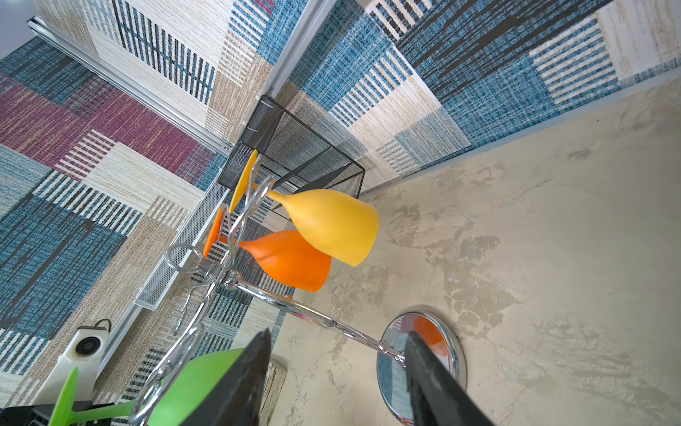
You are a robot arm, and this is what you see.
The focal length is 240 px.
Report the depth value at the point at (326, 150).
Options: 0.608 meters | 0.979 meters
0.608 meters
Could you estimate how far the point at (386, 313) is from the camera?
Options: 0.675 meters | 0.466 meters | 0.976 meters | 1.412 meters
0.466 meters
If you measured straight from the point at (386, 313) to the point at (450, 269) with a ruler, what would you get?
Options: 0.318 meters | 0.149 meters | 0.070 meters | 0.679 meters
0.149 meters
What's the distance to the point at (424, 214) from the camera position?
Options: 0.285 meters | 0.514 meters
0.514 meters
